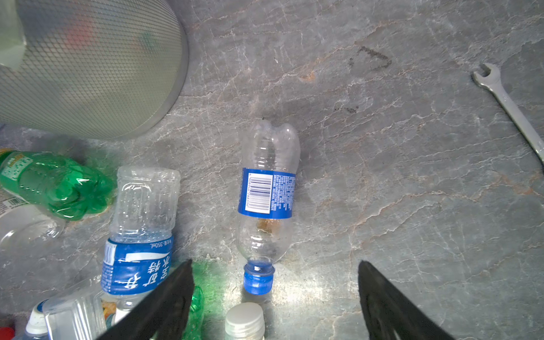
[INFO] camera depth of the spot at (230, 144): 250 millimetres.
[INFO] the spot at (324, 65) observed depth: 242 millimetres.
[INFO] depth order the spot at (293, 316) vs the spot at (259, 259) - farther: The spot at (293, 316).
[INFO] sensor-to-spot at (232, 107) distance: 255 millimetres.
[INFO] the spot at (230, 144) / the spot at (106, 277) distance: 179 millimetres.
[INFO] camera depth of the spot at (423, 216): 209 millimetres.
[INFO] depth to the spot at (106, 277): 188 millimetres.
